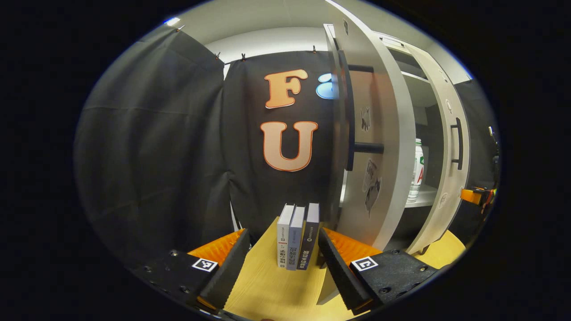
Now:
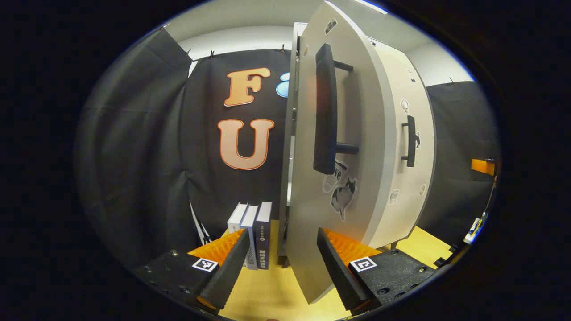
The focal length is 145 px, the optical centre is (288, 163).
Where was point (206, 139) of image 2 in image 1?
[249, 141]
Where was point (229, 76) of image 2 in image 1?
[266, 78]
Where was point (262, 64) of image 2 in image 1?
[297, 66]
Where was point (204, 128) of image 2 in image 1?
[245, 129]
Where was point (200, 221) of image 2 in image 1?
[239, 222]
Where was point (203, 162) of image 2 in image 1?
[246, 164]
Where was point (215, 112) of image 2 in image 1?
[257, 114]
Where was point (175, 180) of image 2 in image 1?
[216, 180]
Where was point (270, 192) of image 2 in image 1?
[313, 193]
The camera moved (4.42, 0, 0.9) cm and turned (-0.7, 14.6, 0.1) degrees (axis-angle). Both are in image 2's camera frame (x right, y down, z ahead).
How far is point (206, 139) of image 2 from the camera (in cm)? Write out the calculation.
Match in image 1: (249, 141)
Lens distortion: too large to triangulate
Depth by eye ≈ 77.3 cm
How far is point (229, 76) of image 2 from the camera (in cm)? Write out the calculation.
Match in image 1: (266, 78)
Lens distortion: too large to triangulate
Depth by eye ≈ 71.4 cm
